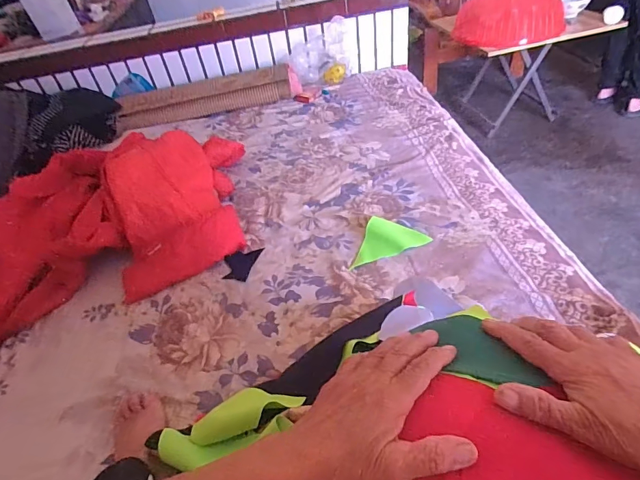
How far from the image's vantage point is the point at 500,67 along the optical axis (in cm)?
234.9

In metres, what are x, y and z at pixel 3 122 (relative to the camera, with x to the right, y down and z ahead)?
(-0.902, -0.337, 1.162)

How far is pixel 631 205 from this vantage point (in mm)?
1737

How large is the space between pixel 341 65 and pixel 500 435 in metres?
1.415

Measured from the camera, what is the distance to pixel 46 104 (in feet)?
4.136

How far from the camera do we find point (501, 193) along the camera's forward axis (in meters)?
0.991

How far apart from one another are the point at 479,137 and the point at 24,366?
2.172m

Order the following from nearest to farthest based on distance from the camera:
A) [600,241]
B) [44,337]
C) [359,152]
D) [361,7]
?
1. [44,337]
2. [359,152]
3. [361,7]
4. [600,241]

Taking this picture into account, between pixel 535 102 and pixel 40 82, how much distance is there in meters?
2.202

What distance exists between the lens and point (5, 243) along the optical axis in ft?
2.844

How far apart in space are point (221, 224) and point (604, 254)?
58.69 inches

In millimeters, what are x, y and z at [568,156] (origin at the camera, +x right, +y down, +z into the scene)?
(1255, -423, 2057)

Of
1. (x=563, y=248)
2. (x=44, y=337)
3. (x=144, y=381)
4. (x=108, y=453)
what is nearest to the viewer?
(x=108, y=453)

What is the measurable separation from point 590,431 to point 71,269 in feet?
2.937

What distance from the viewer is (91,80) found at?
134.1 cm

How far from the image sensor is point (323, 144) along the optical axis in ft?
4.021

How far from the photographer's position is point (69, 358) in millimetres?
723

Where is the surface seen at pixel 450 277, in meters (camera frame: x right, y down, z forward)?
(0.257, 0.073, 0.802)

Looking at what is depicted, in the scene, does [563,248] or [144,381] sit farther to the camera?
[563,248]

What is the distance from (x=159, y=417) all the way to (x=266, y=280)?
1.023 feet

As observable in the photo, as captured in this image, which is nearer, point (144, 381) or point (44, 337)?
point (144, 381)

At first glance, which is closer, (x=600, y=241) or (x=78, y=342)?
(x=78, y=342)

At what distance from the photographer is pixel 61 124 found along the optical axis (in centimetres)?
126.3
